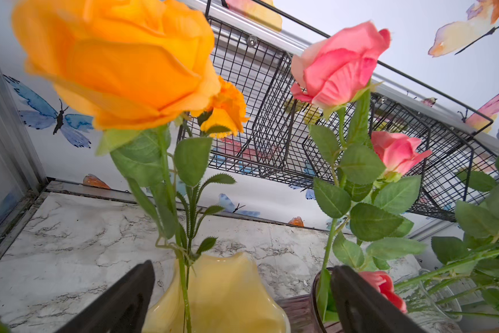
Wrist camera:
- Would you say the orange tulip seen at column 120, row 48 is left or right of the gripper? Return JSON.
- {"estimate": "left"}
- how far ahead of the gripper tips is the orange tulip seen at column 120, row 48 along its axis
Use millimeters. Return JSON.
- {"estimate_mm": 18}
